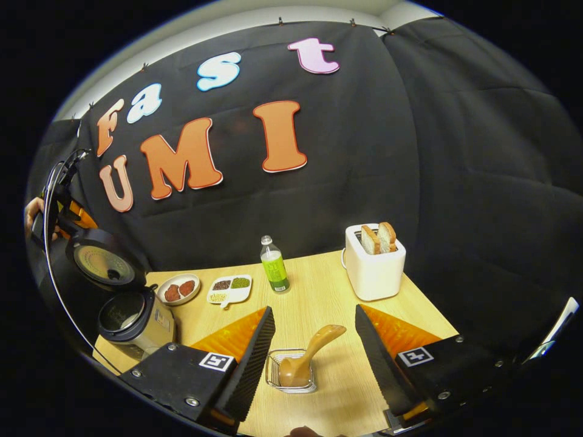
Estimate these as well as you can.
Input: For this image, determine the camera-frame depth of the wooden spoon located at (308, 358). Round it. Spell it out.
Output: nine inches
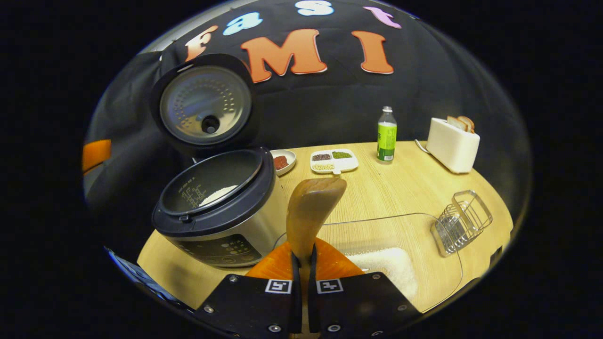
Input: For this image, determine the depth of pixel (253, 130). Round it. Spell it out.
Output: twelve inches
